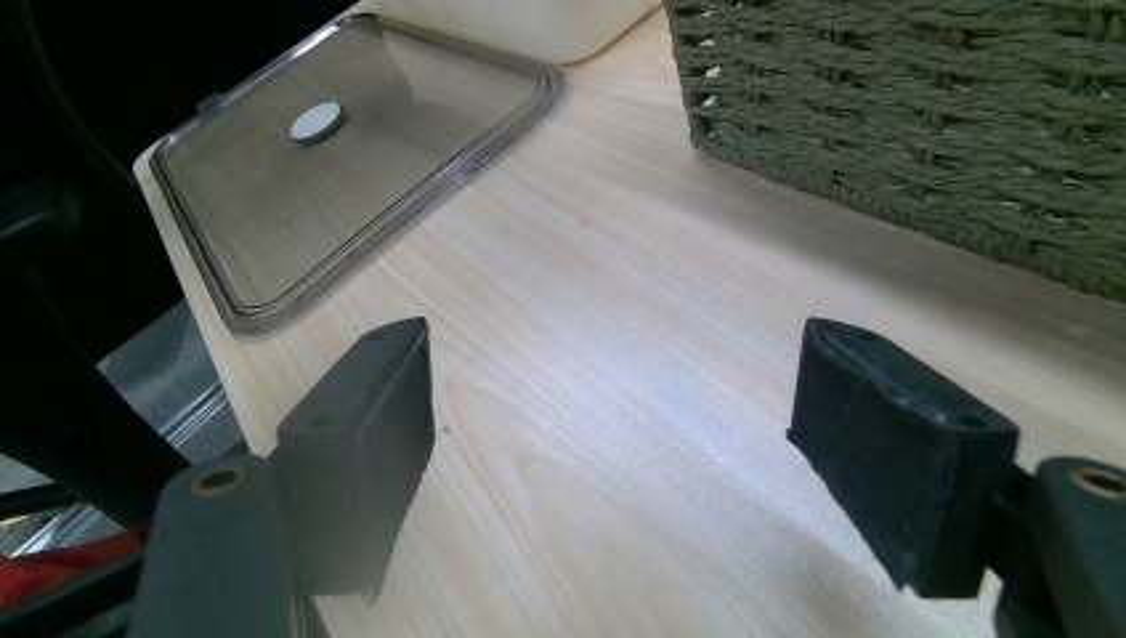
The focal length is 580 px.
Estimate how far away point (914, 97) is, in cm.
14.4
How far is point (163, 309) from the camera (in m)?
1.313
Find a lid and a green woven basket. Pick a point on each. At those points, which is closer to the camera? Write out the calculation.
Lid: at (338, 142), depth ~ 34.0 cm
Green woven basket: at (933, 112), depth ~ 14.4 cm
Comparison: 14.4 < 34.0
Answer: green woven basket
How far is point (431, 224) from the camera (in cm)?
25.9
